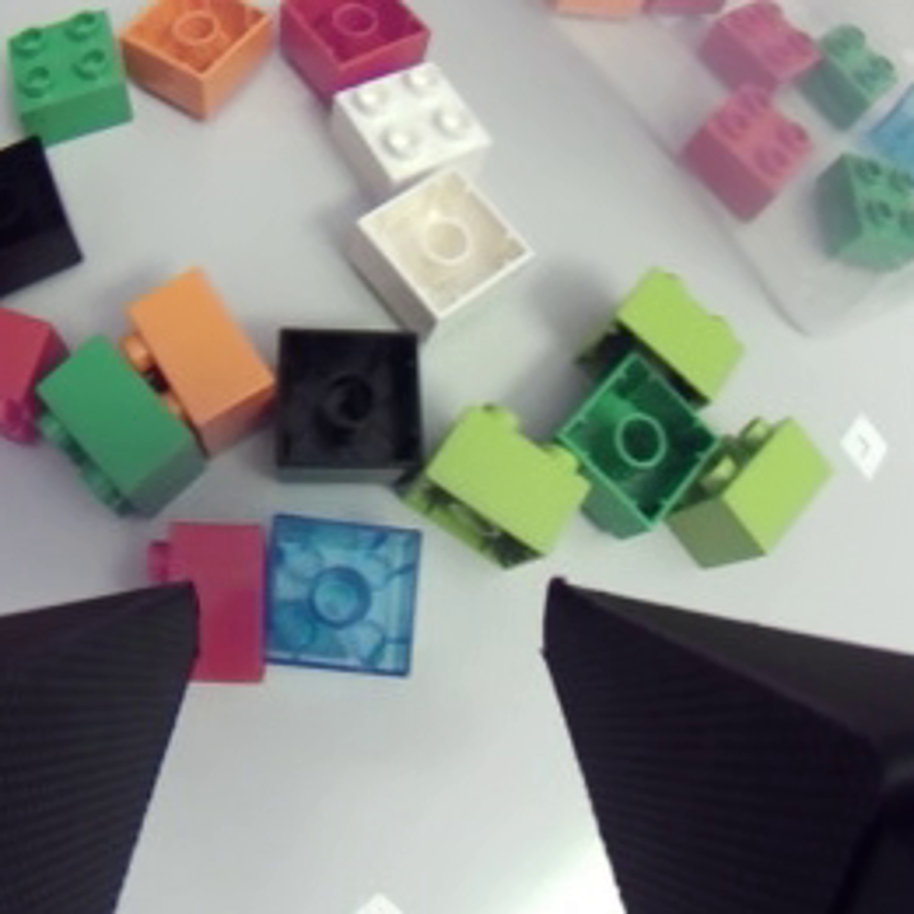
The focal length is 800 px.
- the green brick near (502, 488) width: 30 millimeters
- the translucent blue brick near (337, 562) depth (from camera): 164 millimeters
